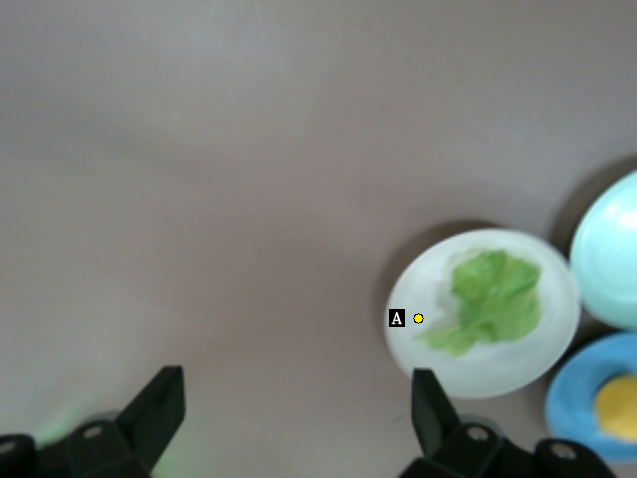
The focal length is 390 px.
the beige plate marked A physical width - 22.6 centimetres
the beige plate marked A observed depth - 49.3 centimetres
